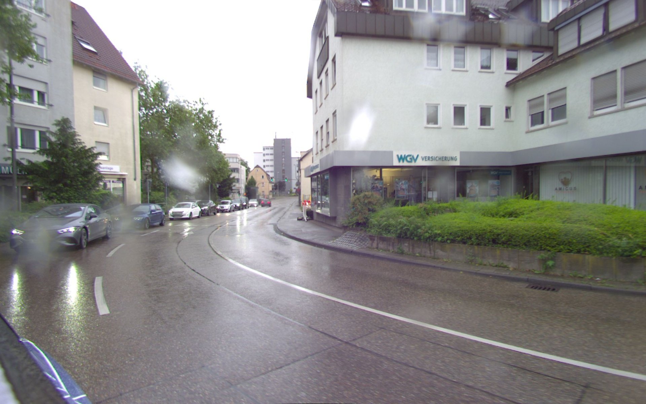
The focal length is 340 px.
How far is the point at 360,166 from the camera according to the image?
623 inches

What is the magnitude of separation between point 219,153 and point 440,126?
33.3 metres

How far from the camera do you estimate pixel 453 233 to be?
8533 millimetres

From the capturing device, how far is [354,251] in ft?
34.2

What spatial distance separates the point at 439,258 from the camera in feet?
28.3

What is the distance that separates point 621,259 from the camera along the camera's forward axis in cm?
619

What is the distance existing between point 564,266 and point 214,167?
128 feet

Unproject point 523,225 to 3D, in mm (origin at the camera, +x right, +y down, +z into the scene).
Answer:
(4480, 527, 7330)

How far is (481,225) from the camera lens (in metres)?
8.05

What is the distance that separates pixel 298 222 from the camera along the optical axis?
2224cm

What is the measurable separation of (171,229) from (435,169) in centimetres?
1488

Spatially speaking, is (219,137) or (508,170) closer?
(508,170)

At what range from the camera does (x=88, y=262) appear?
8834mm

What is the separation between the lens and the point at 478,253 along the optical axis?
798cm

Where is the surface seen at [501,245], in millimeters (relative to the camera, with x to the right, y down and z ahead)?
(4201, 994, 7691)

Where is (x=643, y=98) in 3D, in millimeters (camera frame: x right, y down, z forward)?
(11082, -3398, 11416)

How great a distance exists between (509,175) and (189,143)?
115 feet

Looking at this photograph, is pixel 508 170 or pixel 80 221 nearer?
pixel 80 221

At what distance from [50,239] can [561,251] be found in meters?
14.0

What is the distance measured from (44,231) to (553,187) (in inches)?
782

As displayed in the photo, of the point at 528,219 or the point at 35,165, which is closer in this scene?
the point at 528,219

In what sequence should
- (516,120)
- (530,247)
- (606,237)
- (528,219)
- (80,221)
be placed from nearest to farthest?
1. (606,237)
2. (530,247)
3. (528,219)
4. (80,221)
5. (516,120)

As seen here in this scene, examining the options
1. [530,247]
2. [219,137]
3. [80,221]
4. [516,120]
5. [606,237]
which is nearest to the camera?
[606,237]
